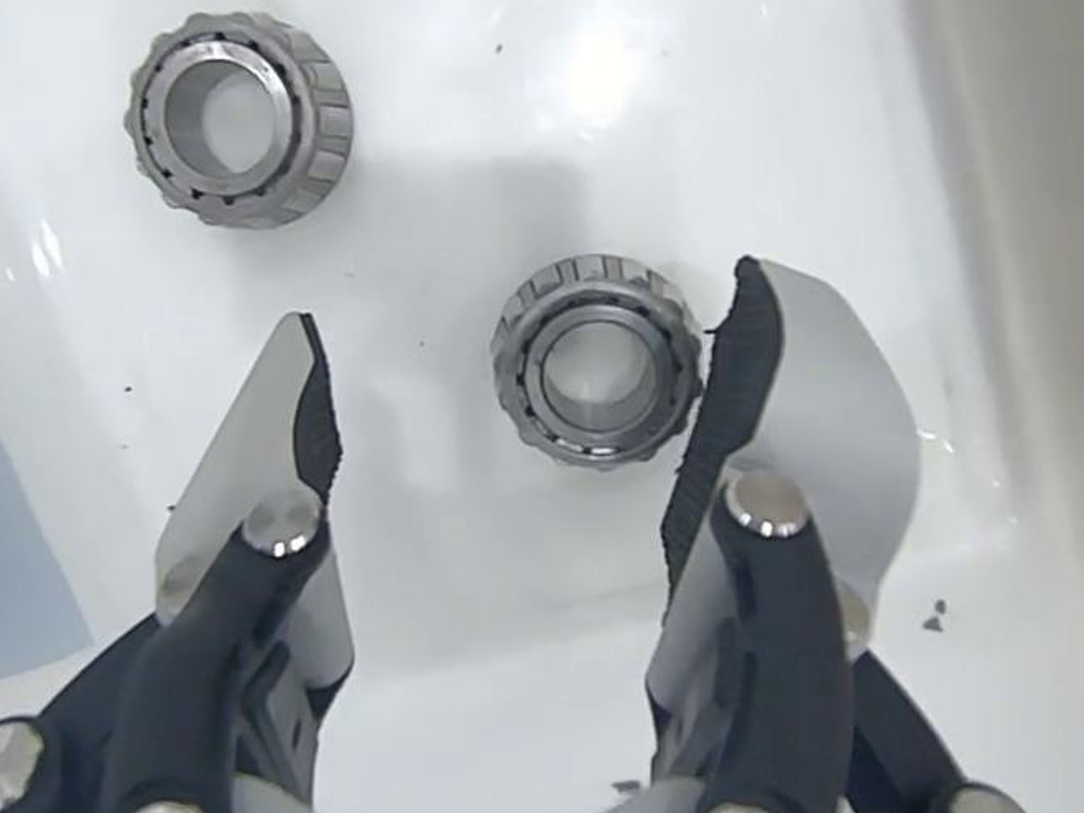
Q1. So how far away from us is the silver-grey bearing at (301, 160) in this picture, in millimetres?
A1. Roughly 137 mm from the viewpoint.

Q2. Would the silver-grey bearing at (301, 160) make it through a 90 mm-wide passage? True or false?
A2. true

